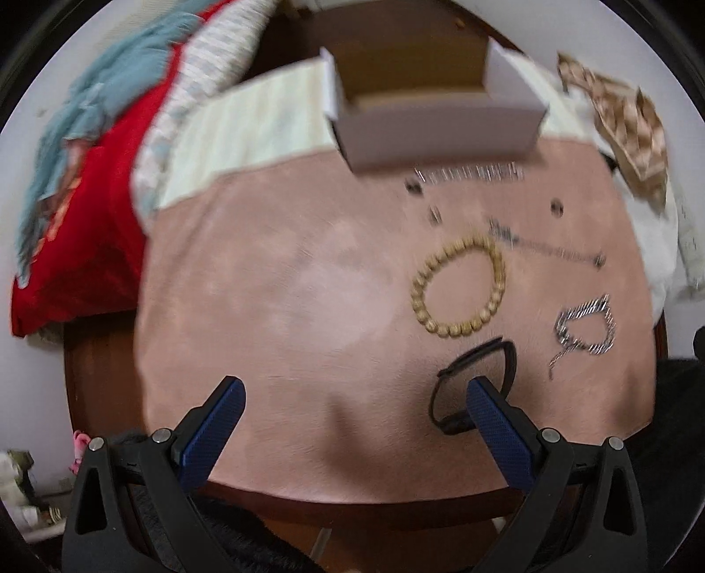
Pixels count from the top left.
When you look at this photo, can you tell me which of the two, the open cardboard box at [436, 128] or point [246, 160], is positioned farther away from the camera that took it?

point [246, 160]

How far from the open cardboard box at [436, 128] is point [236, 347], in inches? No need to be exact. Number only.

10

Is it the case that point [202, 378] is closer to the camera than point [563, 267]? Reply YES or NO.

NO

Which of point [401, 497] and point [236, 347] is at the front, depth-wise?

point [401, 497]

